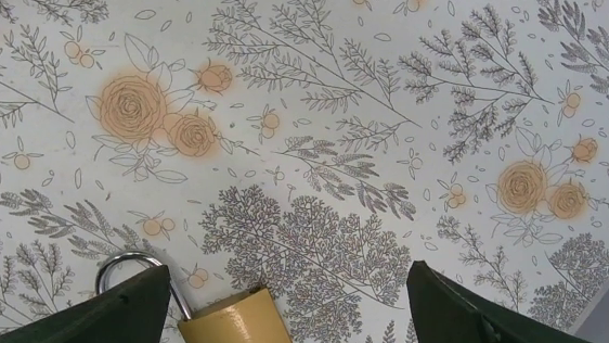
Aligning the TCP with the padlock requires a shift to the left.
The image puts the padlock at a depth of eleven inches.
